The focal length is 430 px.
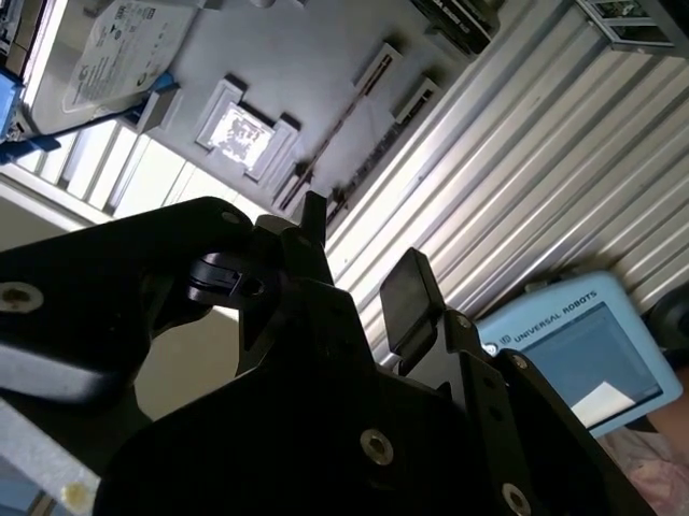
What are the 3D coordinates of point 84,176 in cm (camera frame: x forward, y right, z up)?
(34.7, -21.3, 6.6)

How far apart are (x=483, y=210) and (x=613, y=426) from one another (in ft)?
0.97

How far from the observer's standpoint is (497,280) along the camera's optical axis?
399mm

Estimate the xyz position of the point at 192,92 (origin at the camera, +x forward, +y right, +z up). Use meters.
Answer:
(0.309, -0.110, 0.120)

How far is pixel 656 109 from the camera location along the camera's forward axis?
324 millimetres

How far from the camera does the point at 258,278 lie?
0.10m

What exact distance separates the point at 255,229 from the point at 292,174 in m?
0.23

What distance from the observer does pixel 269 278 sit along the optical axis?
0.10 m

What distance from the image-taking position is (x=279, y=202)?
13.65 inches

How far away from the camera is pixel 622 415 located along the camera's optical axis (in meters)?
0.45

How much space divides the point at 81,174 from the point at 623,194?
0.45 meters

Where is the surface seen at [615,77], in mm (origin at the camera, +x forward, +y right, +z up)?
(313, 202, 133)

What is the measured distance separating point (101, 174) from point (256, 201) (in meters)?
0.13

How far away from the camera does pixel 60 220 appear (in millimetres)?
365

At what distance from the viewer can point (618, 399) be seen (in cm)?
43.8

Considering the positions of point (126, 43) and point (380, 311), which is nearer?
point (126, 43)

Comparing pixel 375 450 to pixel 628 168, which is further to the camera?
pixel 628 168

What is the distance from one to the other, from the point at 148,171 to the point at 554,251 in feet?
1.18

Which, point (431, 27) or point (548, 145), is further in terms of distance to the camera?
point (548, 145)

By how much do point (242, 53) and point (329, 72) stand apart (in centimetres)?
6.2

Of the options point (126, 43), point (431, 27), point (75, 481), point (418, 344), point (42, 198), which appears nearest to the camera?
point (75, 481)

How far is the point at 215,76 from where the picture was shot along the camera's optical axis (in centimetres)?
30.4

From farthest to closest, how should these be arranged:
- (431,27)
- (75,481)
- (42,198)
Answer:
(42,198) → (431,27) → (75,481)
